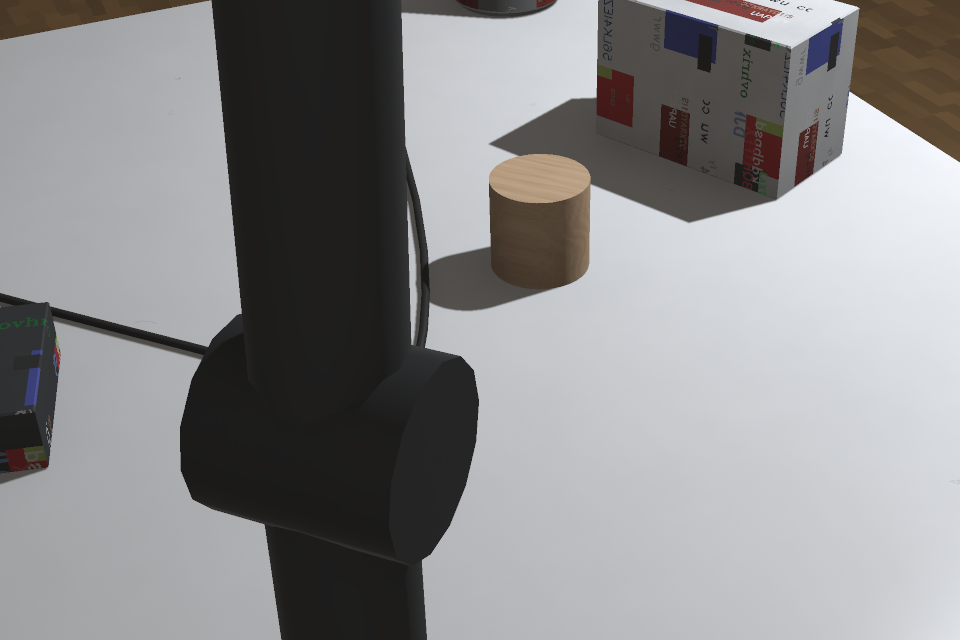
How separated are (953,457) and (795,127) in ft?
0.722

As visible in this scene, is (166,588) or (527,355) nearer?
(166,588)

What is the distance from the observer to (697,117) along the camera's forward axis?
2.538 ft

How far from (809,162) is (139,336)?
351 millimetres

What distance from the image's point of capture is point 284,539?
377mm

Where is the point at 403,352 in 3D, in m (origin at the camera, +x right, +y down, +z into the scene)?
(-0.018, 0.008, 0.357)

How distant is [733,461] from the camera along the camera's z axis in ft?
1.944

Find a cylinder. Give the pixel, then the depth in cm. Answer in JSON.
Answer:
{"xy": [539, 220], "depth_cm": 67.9}

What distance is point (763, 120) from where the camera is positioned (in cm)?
74.5

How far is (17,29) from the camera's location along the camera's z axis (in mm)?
2647

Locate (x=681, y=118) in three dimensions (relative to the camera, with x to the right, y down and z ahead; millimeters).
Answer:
(105, -105, 781)

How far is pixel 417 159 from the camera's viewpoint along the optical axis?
81.0cm

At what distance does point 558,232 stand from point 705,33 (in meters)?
0.143

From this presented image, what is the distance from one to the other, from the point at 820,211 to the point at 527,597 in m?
0.308

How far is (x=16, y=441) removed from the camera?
591 millimetres

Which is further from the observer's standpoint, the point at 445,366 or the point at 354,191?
the point at 445,366

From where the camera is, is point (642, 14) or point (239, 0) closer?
point (239, 0)

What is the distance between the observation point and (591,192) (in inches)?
30.49
